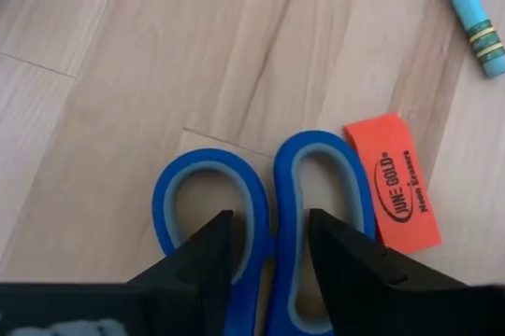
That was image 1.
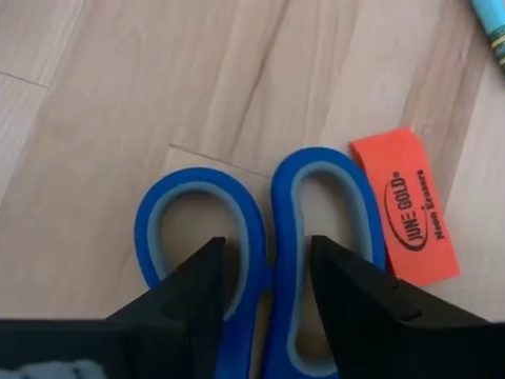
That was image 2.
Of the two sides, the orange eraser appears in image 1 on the right.
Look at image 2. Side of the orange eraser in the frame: right.
